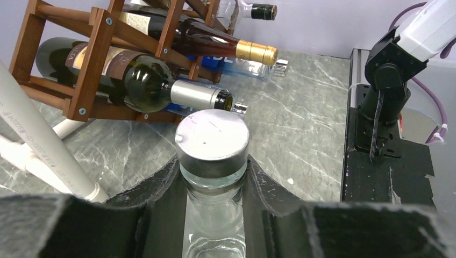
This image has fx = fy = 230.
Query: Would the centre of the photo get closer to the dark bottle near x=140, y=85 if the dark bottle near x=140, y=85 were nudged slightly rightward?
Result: yes
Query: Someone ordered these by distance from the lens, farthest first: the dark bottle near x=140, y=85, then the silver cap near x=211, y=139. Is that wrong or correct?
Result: correct
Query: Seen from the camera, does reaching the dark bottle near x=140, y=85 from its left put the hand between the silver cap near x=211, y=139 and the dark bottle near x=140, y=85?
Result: no
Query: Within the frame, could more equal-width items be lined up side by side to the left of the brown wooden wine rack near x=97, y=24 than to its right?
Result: no
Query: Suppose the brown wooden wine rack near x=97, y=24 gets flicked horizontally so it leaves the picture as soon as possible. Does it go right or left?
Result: left
